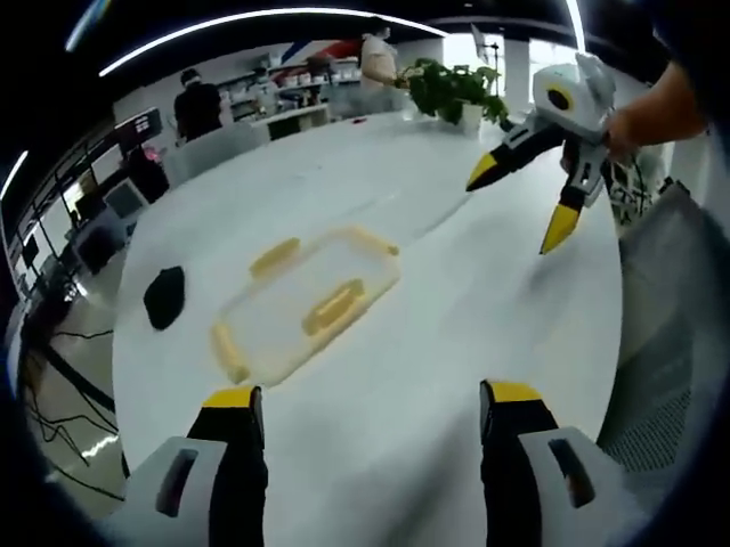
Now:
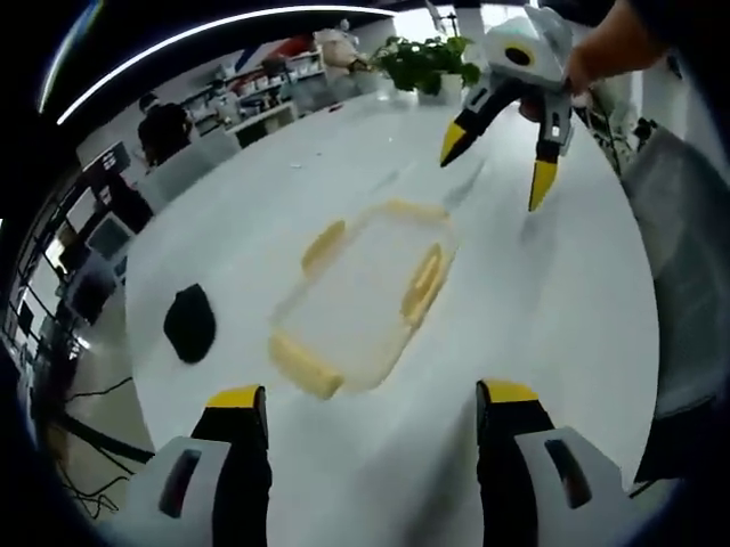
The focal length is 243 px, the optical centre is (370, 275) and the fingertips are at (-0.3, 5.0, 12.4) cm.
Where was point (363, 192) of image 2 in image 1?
[338, 213]
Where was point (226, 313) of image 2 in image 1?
[194, 296]
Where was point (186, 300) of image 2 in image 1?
[166, 278]
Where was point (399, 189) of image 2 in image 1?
[370, 217]
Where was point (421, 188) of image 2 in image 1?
[391, 219]
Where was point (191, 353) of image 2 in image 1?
[159, 322]
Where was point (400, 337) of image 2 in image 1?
[304, 352]
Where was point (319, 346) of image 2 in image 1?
[245, 343]
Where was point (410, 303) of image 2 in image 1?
[312, 326]
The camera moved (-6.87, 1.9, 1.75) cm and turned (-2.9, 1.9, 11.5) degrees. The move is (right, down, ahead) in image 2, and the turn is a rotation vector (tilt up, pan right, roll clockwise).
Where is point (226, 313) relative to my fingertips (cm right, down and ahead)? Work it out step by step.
Same point in image 1: (194, 296)
Lens distortion: too large to triangulate
Estimated depth ≈ 22.6 cm
Right of the camera ≈ -15.6 cm
Down from the camera ≈ 4.1 cm
Offset = (right, down, depth) - fingertips = (-15.6, 4.1, 22.6) - (-0.3, 5.0, 12.4) = (-15.3, -0.9, 10.2) cm
Between the fingers? no
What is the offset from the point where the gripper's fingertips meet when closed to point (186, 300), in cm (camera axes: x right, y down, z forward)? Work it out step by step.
Same point in image 1: (166, 278)
Lens distortion: too large to triangulate
Estimated depth ≈ 22.4 cm
Right of the camera ≈ -21.7 cm
Down from the camera ≈ 2.9 cm
Offset = (right, down, depth) - fingertips = (-21.7, 2.9, 22.4) - (-0.3, 5.0, 12.4) = (-21.4, -2.1, 10.0) cm
Between the fingers? no
